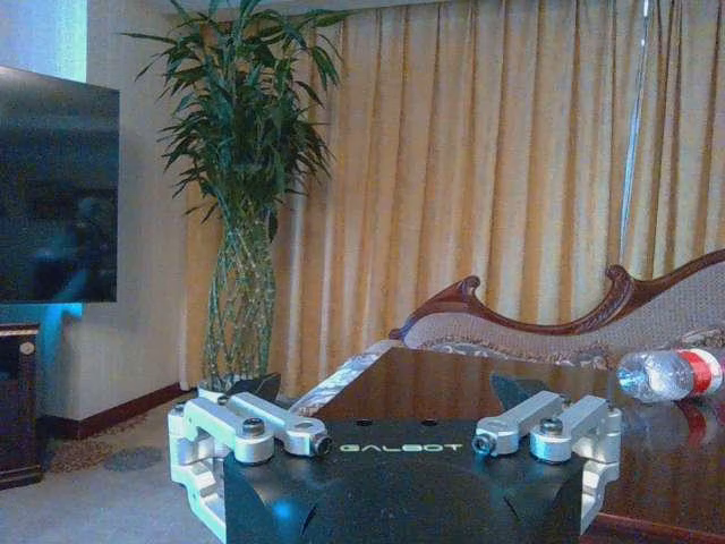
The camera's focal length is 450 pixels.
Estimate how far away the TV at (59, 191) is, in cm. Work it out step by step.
Physical span ~ 92.3 cm
Edge pixels: (59, 79), (59, 302)
Span in the image = 302 - 79 = 223 px
Distance = focal length * physical span / span in the image = 450 * 92.3 / 223 = 186.3 cm
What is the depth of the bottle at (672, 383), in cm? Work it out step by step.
Physical span ~ 6.5 cm
Edge pixels: (669, 349), (674, 402)
Span in the image = sqrt((674 - 669)**2 + (402 - 349)**2) = 53 px
Distance = focal length * physical span / span in the image = 450 * 6.5 / 53 = 55.2 cm
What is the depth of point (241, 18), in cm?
182.6
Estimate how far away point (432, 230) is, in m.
2.472
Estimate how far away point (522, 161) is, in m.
2.323
